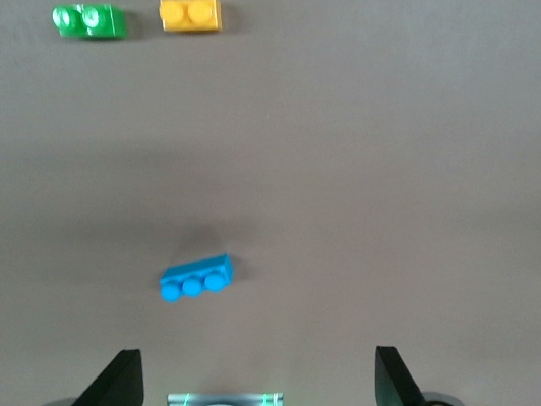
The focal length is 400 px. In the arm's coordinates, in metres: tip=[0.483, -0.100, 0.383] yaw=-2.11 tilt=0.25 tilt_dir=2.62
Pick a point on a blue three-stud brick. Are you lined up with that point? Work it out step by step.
Blue three-stud brick: at (195, 277)
Going straight down, the gripper lands at: (276, 155)
Gap right in the picture ≈ -0.113 m
Gap up in the picture ≈ -0.156 m
Picture right, in the arm's axes = (cos(yaw), sin(yaw)) = (cos(-2.11), sin(-2.11)) = (-0.513, -0.858)
Picture up, in the arm's axes = (-sin(yaw), cos(yaw)) = (0.858, -0.513)
Move = gap right × picture right + gap up × picture up = -0.113 × (-0.513, -0.858) + (-0.156) × (0.858, -0.513) = (-0.076, 0.177) m
Target = tip + move = (0.483, -0.100) + (-0.076, 0.177) = (0.407, 0.077) m
Distance to move = √((-0.076)² + 0.177²) = 0.193 m
Lined up (within 0.02 m)? 0.193 ≥ 0.02, so no
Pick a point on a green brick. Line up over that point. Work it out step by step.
Green brick: at (87, 20)
Going straight down, the gripper lands at: (276, 155)
Gap right in the picture ≈ -0.201 m
Gap up in the picture ≈ 0.165 m
Picture right, in the arm's axes = (cos(yaw), sin(yaw)) = (cos(-2.11), sin(-2.11)) = (-0.513, -0.858)
Picture up, in the arm's axes = (-sin(yaw), cos(yaw)) = (0.858, -0.513)
Move = gap right × picture right + gap up × picture up = -0.201 × (-0.513, -0.858) + 0.165 × (0.858, -0.513) = (0.245, 0.088) m
Target = tip + move = (0.483, -0.100) + (0.245, 0.088) = (0.728, -0.012) m
Distance to move = √(0.245² + 0.088²) = 0.260 m
Lined up before the move (within 0.02 m)? 0.260 ≥ 0.02, so no
